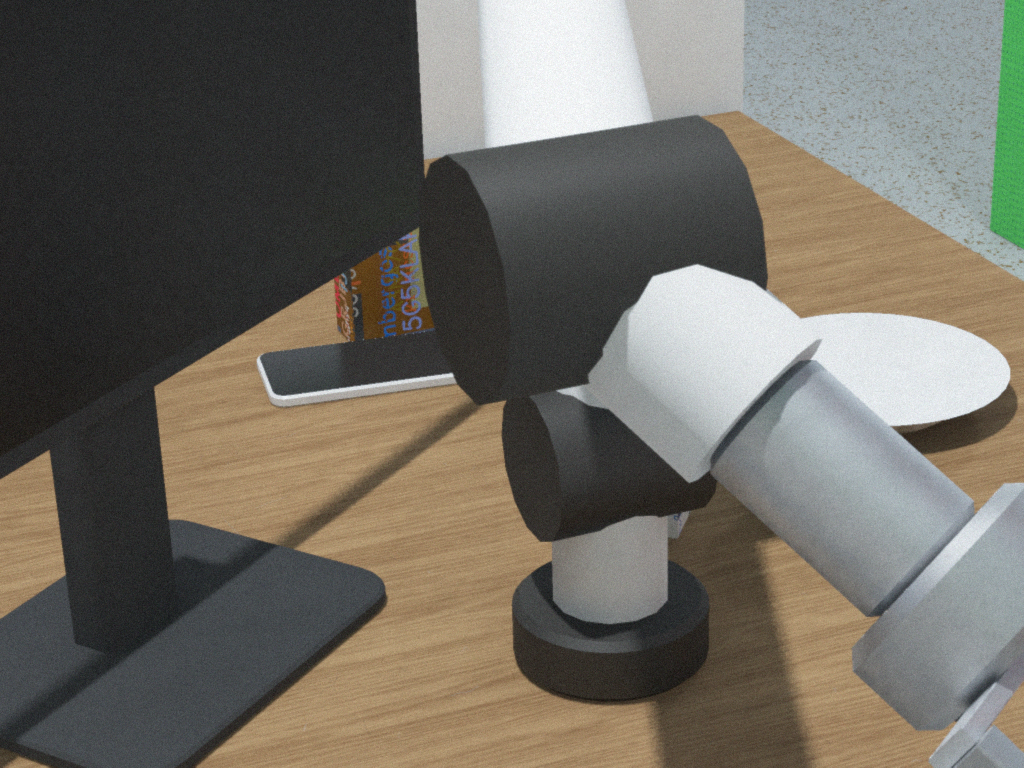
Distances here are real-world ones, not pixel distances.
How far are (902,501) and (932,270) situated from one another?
99.6 cm

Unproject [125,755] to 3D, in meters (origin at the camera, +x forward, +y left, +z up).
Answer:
(1.050, 0.185, -0.178)

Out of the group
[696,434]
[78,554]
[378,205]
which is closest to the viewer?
[696,434]

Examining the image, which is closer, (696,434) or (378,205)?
(696,434)

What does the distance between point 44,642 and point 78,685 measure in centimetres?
5.0

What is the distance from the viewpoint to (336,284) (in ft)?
4.97

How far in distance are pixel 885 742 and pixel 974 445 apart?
0.33 m

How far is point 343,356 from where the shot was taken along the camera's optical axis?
147.4cm

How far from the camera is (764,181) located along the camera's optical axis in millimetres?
1788

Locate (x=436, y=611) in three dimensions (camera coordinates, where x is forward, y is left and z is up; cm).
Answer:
(118.3, 4.1, -12.3)

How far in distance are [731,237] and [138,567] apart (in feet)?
1.86

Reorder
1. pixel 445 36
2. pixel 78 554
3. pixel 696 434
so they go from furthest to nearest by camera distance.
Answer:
1. pixel 445 36
2. pixel 78 554
3. pixel 696 434

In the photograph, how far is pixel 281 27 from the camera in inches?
44.95

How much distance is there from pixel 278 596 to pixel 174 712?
0.387 ft

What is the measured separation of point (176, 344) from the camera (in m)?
1.11

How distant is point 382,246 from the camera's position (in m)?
1.27

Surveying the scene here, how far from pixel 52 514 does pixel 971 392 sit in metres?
0.57

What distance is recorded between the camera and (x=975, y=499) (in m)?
1.28

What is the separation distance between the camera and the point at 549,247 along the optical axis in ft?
2.08

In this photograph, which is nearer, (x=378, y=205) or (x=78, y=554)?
(x=78, y=554)

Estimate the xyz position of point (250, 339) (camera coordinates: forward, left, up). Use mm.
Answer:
(1525, 182, 31)

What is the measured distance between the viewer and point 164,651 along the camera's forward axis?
1.14m
